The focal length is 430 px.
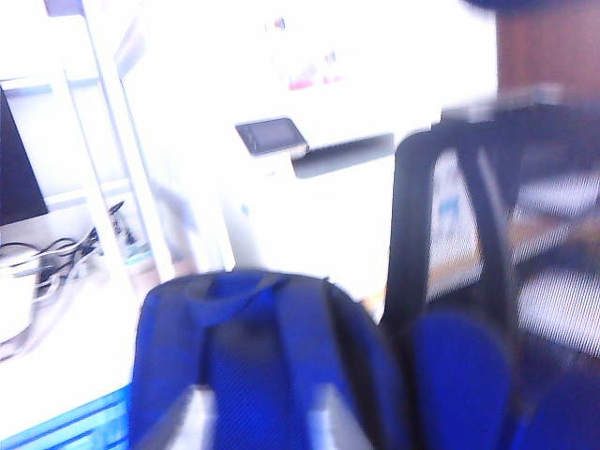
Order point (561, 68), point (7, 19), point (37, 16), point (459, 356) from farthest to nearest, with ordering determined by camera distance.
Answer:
point (561, 68) > point (7, 19) > point (37, 16) > point (459, 356)

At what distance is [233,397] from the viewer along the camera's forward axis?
0.459 m

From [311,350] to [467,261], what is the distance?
0.247 metres

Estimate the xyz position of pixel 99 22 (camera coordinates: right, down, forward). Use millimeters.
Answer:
(-282, -277, 588)

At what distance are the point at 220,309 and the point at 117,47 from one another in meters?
0.504

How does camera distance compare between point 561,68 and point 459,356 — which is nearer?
point 459,356

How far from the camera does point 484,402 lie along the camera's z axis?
0.386m

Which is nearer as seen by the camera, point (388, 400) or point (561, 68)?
point (388, 400)

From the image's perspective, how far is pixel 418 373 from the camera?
44.6 centimetres

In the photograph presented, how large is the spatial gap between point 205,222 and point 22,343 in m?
0.376

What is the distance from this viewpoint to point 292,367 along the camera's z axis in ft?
1.387

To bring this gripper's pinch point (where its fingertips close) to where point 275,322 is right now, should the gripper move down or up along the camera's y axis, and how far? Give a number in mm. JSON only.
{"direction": "down", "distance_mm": 70}

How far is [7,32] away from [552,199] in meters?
1.071

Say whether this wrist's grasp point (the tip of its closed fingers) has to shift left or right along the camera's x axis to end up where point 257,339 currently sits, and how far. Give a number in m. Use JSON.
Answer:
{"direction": "left", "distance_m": 0.044}

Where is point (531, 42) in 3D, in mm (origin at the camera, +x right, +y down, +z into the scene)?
(741, -594, 1404)

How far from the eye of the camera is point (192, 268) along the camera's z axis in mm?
769

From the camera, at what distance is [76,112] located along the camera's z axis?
579 mm

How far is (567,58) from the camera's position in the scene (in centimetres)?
135.3

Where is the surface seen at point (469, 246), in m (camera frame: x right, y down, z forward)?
(0.209, 0.029, 0.545)

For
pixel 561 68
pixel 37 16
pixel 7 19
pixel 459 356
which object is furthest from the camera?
pixel 561 68

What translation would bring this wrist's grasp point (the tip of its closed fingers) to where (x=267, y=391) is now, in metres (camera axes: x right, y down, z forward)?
(-0.031, 0.141, 0.358)

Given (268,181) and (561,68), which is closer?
(268,181)

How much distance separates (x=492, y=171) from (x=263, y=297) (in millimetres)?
318

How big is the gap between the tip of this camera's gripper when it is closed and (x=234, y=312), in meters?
0.320

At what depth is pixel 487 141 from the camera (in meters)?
0.528

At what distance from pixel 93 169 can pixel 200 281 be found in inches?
10.09

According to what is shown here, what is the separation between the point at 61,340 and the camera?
685 mm
